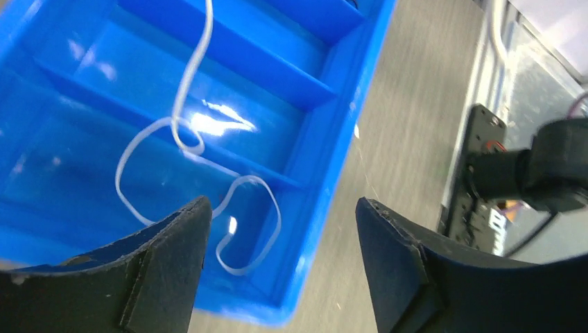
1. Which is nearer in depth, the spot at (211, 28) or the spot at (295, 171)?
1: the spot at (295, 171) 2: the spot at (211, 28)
2: the spot at (211, 28)
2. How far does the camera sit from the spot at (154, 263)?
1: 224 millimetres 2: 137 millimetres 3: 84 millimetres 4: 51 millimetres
3: 84 millimetres
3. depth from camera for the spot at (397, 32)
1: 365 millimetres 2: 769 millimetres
1: 365 millimetres
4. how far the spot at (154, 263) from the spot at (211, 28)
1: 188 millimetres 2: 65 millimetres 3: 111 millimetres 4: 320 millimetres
1: 188 millimetres
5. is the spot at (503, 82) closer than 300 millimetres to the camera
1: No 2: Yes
1: No
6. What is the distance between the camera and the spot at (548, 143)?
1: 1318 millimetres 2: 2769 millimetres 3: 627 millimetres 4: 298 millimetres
4: 298 millimetres
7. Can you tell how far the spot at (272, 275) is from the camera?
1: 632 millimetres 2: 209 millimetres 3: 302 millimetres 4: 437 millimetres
2: 209 millimetres
